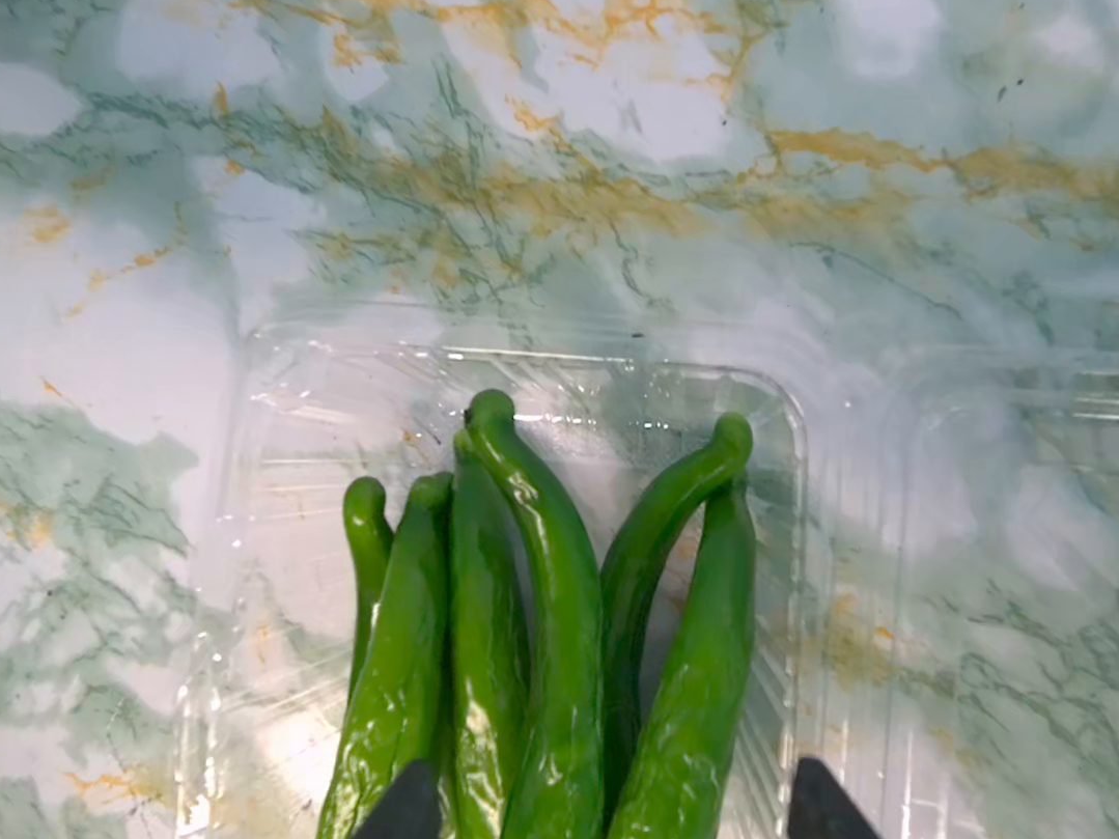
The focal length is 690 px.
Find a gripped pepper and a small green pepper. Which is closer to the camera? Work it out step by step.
Gripped pepper: at (392, 708), depth ≈ 15.9 cm
Small green pepper: at (696, 475), depth ≈ 18.1 cm
Compare the depths: 15.9 < 18.1
Closer to the camera: gripped pepper
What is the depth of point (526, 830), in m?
0.146
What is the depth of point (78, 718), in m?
0.212
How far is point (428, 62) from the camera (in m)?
0.213
